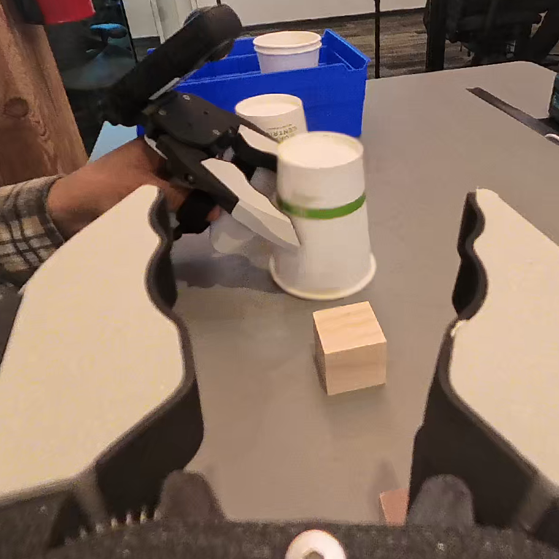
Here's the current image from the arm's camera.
Compared with the blue bin at 336,81, is the surface at 274,169 closer to the camera?
Answer:
yes
Compared with the table at 527,144, is the surface at 295,124 closer to the camera?
Answer:
yes
Compared with the surface at 277,243, is the surface at 504,154 closer to the camera?
Answer:
no
Compared with the surface at 10,43, is the surface at 442,458 closer to the camera?
Answer:
yes
Estimate depth: the surface at 239,384.
Answer:
34 centimeters
Find the real distance, not the image one, between the surface at 274,169 and the surface at 442,458.
Answer:
36 centimeters
